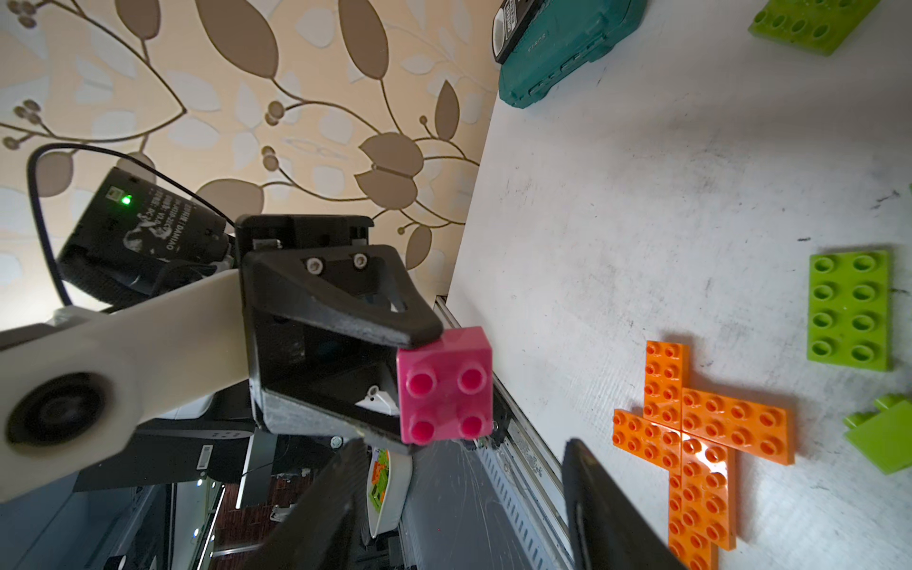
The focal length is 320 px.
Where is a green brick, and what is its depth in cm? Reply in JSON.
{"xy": [809, 24], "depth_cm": 21.9}
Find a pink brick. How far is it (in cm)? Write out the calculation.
Location: (444, 371)
Edges: (398, 388), (492, 383)
Span in pixels = sqrt((492 - 398)**2 + (388 - 383)**2) = 94 px
Physical span ~ 3.1 cm
Depth = focal length * physical span / span in pixels = 320 * 3.1 / 94 = 10.6 cm
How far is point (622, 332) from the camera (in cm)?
32.5
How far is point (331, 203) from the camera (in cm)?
70.3
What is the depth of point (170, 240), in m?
0.19
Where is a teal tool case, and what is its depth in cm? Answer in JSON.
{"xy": [574, 30], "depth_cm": 37.9}
